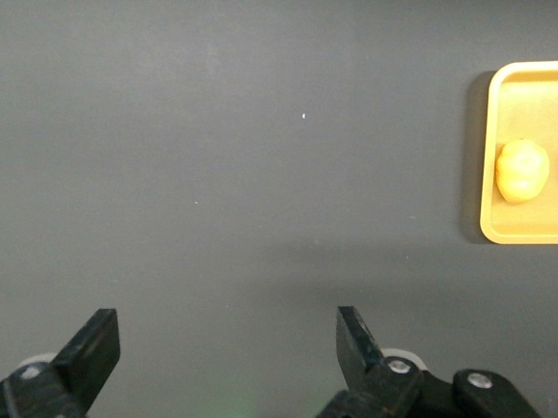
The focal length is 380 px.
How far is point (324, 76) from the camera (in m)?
0.564
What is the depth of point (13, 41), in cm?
58.5
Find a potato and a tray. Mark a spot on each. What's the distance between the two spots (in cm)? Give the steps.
Potato: pixel (521, 170), depth ≈ 51.9 cm
Tray: pixel (509, 230), depth ≈ 57.3 cm
Gap across the image ≈ 9.2 cm
Depth gap = 57.3 - 51.9 = 5.4 cm
Total distance = √(gap across the image² + depth gap²) = √(9.2² + 5.4²) = 10.7 cm
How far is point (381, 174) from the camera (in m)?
0.579
